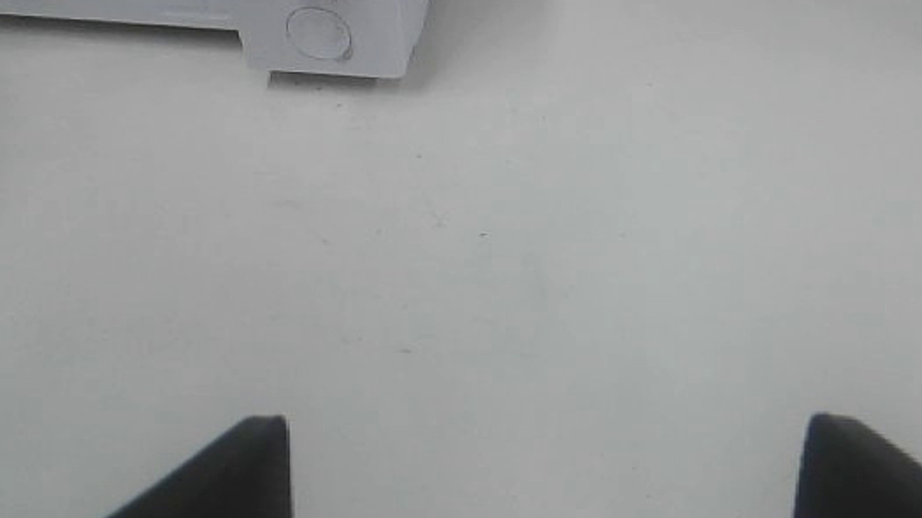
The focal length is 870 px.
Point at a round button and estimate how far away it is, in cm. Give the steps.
Pixel: (320, 34)
Edges: (288, 33), (348, 33)
Apparent span = 348 - 288 = 60 px
Physical span ~ 3.4 cm
Depth = focal length * physical span / apparent span = 870 * 3.4 / 60 = 49.3 cm
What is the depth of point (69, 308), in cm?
42.6
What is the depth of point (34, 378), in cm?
40.2
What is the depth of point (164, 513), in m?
0.089
